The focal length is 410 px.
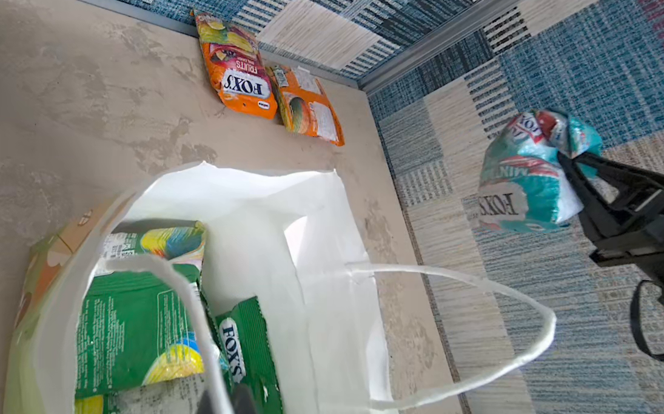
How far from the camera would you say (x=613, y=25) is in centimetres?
75.7

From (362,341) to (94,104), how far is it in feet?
1.232

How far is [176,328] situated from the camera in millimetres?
263

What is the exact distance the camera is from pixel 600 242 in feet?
1.445

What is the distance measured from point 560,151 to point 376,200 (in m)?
0.431

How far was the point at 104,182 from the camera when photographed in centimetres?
40.6

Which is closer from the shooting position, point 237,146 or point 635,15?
point 237,146

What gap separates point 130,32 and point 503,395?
85.9 centimetres

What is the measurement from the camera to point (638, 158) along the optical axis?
746 millimetres

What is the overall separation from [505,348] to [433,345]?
0.121 m

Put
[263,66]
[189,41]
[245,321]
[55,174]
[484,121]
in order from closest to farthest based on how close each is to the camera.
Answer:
1. [245,321]
2. [55,174]
3. [189,41]
4. [263,66]
5. [484,121]

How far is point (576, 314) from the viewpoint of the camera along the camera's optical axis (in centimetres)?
79.5

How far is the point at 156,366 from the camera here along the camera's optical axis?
0.256 m

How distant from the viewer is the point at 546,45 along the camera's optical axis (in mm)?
807

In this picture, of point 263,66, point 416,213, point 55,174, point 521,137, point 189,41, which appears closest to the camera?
point 55,174

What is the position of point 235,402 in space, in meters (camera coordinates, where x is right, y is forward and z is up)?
(-0.021, 0.086, -0.039)

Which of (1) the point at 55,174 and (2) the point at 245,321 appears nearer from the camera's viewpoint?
(2) the point at 245,321

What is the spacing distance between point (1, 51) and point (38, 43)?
43 mm

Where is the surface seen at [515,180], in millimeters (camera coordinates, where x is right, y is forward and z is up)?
(164, 441, 26)

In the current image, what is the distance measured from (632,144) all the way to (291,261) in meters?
0.655

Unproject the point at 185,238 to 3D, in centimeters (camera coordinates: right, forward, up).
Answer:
(-12.1, 31.6, -2.4)

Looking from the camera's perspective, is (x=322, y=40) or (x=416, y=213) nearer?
(x=322, y=40)

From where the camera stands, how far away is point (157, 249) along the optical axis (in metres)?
0.298
